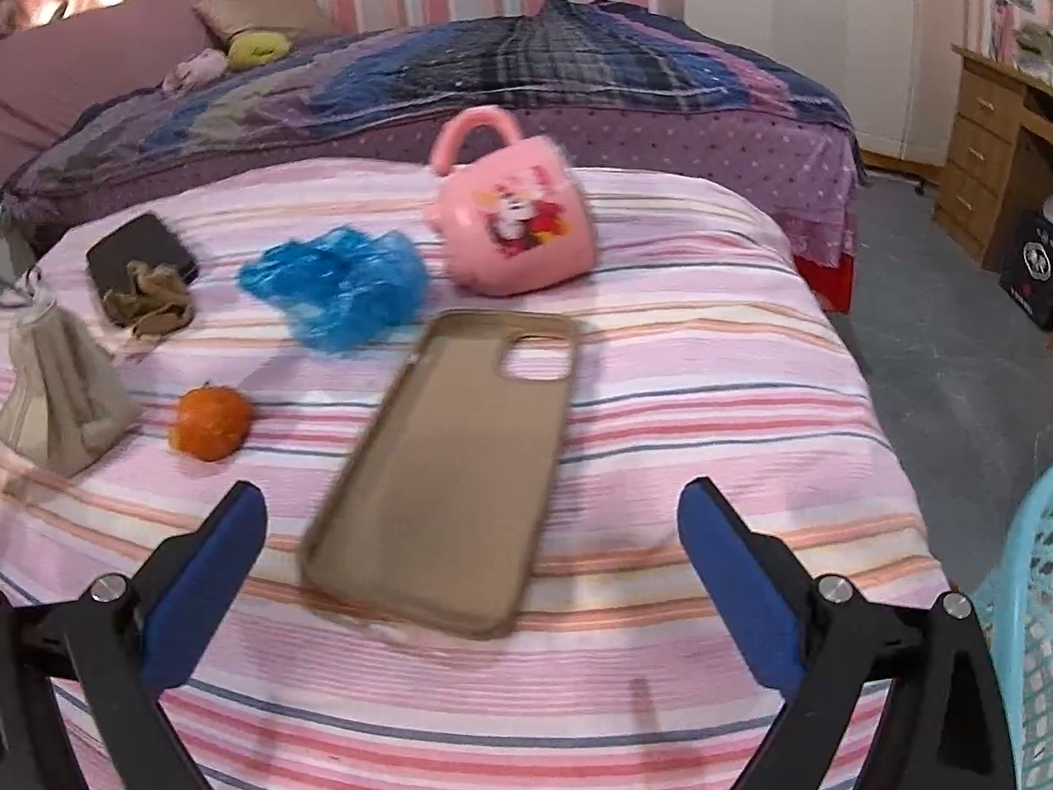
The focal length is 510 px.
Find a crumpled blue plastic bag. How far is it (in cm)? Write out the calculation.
Location: (341, 283)
Opposite edges: (276, 308), (426, 266)
Size in the image = √((426 − 276)² + (308 − 266)²) = 156 px
True size ≈ 7.5 cm
Depth = focal length × true size ÷ size in the image = 510 × 7.5 ÷ 156 = 24.5 cm
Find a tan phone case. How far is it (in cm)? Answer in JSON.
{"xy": [451, 473], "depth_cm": 18.3}
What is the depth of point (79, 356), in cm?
19.3
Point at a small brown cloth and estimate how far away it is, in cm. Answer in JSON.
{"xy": [146, 303], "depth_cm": 27.0}
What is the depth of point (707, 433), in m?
0.176
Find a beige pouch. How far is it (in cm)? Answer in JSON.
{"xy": [59, 385], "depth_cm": 18.2}
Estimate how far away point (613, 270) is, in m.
0.275
